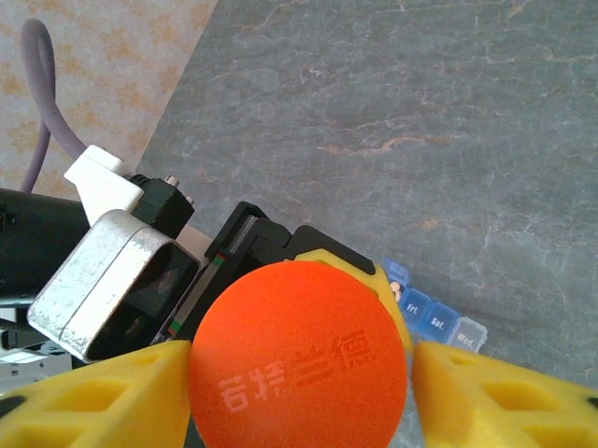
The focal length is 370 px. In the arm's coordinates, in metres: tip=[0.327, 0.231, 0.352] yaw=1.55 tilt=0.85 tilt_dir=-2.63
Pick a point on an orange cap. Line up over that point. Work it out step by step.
Orange cap: at (297, 358)
Going straight down, the gripper lands at: (304, 358)
Offset right in the picture: about 0.006 m
Offset up in the picture: about 0.001 m
Picture right, in the arm's axes = (cos(yaw), sin(yaw)) = (cos(1.55), sin(1.55)) = (0.021, 1.000)
Picture up, in the arm's axes = (-sin(yaw), cos(yaw)) = (-1.000, 0.021)
Move = offset right * picture right + offset up * picture up = 0.006 * (0.021, 1.000) + 0.001 * (-1.000, 0.021) = (-0.001, 0.006) m
Target = tip + move = (0.327, 0.231) + (-0.001, 0.006) = (0.326, 0.237) m
Length of the move = sqrt((-0.001)^2 + 0.006^2) = 0.006 m
Lined up to begin with (within 0.02 m)? 0.006 < 0.02, so yes
